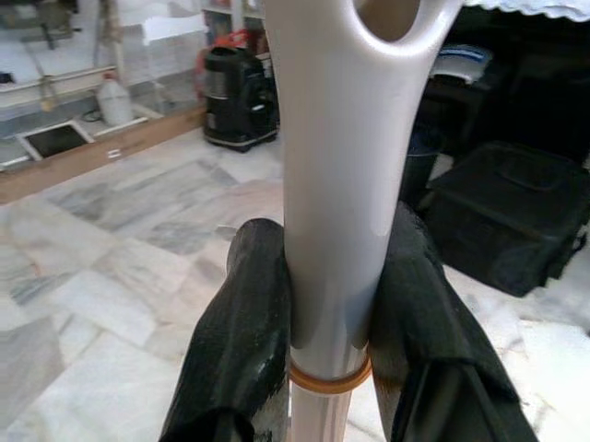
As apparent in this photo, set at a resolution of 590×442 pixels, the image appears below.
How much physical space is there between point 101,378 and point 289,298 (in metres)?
0.969

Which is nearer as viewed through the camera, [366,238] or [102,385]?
[366,238]

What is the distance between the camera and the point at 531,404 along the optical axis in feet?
2.736

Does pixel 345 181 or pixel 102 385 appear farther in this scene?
pixel 102 385

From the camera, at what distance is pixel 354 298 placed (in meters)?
0.074

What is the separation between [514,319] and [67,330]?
117.1cm

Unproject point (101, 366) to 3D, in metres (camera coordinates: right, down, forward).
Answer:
(-0.469, 0.346, 0.872)

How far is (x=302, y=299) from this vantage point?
77mm

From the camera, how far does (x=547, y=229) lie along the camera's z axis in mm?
924

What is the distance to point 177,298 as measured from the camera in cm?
101.9

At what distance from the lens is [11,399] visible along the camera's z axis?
2.695 ft

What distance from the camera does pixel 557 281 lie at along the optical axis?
1115 mm

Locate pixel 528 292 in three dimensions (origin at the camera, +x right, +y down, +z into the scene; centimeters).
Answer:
(65.6, 20.6, 106.0)

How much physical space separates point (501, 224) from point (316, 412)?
1003 millimetres

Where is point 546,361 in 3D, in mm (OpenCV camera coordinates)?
(604, 346, 907)

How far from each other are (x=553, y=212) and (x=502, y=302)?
11.02 inches

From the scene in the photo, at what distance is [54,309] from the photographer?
98.2 cm

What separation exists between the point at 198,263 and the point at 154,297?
0.163 m

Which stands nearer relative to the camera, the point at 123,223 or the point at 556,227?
the point at 556,227

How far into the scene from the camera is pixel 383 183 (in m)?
0.062

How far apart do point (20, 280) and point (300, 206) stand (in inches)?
50.81

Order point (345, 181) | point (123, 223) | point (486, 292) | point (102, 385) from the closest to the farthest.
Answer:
point (345, 181) → point (102, 385) → point (486, 292) → point (123, 223)

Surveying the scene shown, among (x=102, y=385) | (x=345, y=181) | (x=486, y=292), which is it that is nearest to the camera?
(x=345, y=181)
